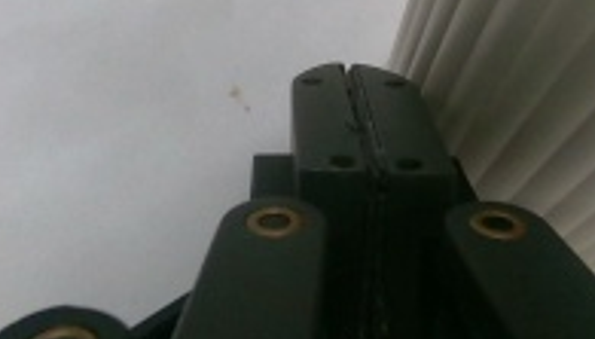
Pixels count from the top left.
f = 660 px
farther from camera (point (166, 285) vs point (385, 224)) = Point (166, 285)
farthest of point (511, 303) and point (196, 151) = Point (196, 151)
depth reading for point (529, 309) = 6 centimetres
point (385, 224)–point (144, 242) distance = 5 centimetres
distance from point (529, 309) to point (196, 151) = 7 centimetres
depth reading for point (144, 242) = 11 centimetres
line length point (184, 181) to point (511, 303) = 7 centimetres
